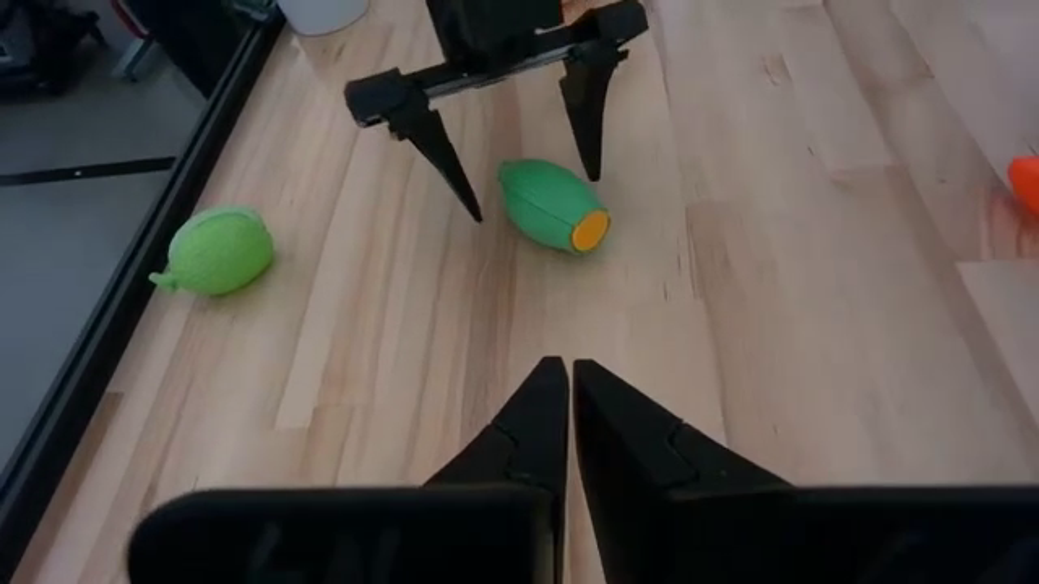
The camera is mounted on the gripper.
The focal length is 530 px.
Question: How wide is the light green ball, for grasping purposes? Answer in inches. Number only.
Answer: 2.8

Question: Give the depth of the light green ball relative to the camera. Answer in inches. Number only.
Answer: 13.8

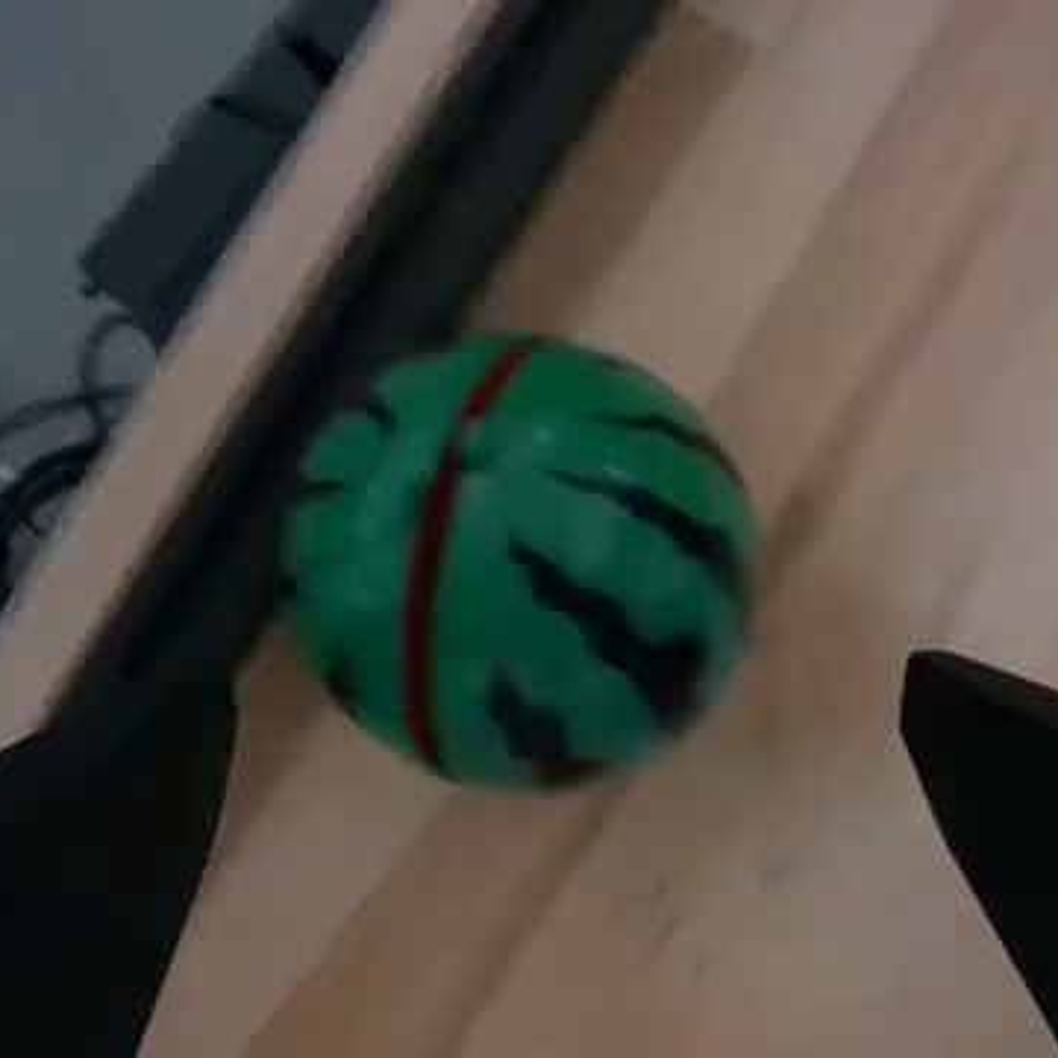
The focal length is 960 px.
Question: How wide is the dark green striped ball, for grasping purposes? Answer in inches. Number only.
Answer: 2.2

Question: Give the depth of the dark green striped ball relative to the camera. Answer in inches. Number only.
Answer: 4.0

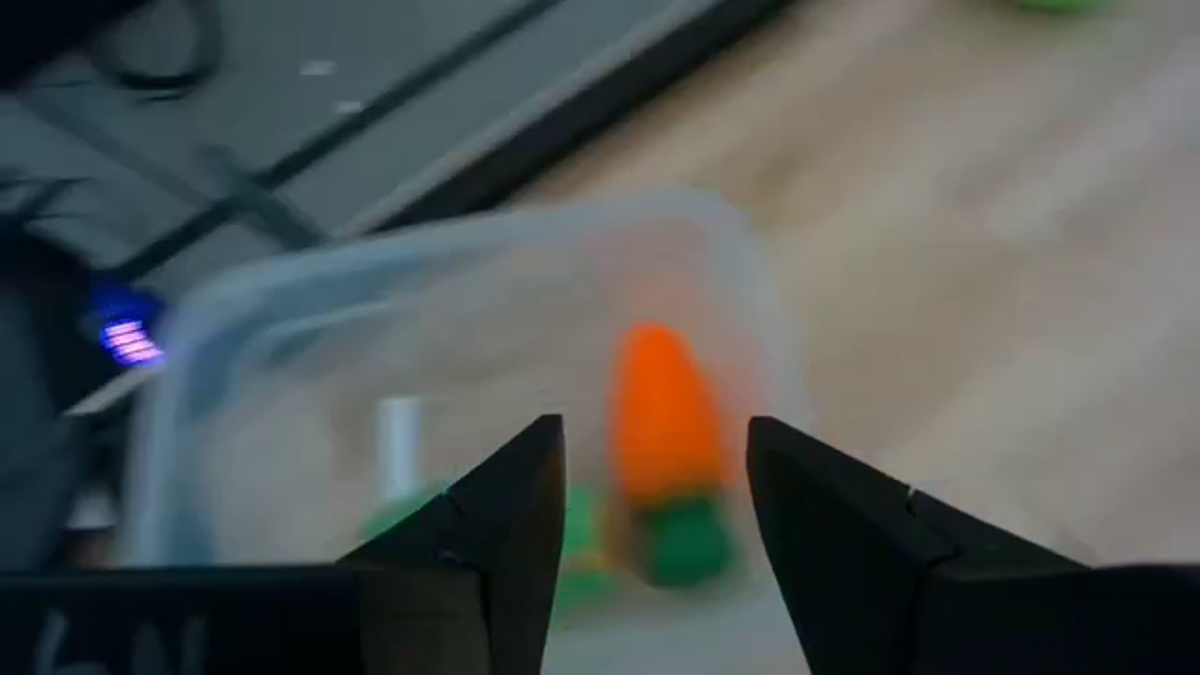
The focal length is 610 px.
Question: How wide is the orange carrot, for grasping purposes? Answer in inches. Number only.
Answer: 1.5

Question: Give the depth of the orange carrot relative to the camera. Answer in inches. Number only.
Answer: 7.9

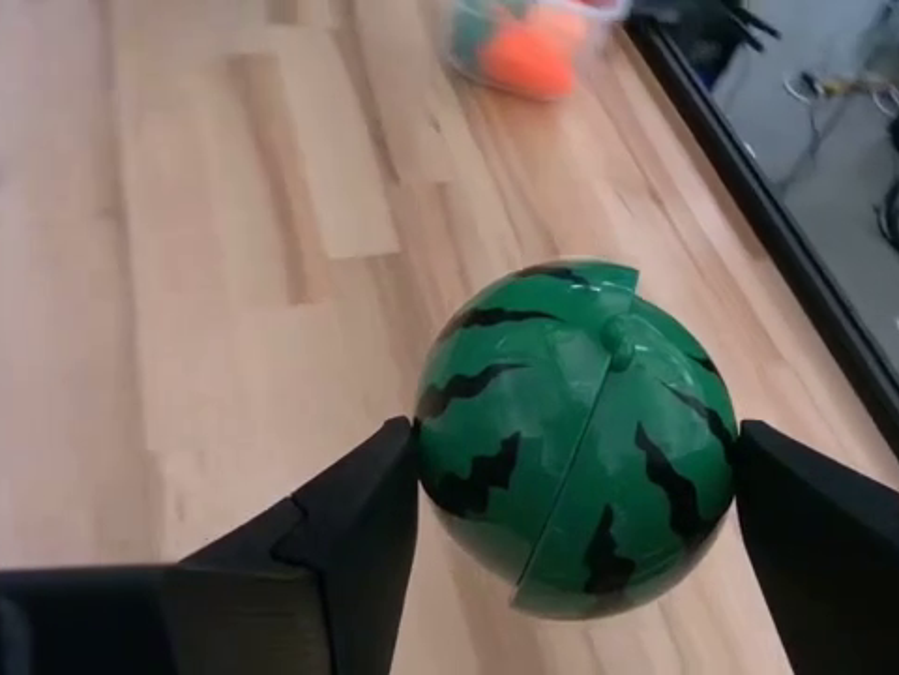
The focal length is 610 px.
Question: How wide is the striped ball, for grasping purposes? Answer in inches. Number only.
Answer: 2.0

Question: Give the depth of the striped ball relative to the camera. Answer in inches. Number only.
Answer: 3.5

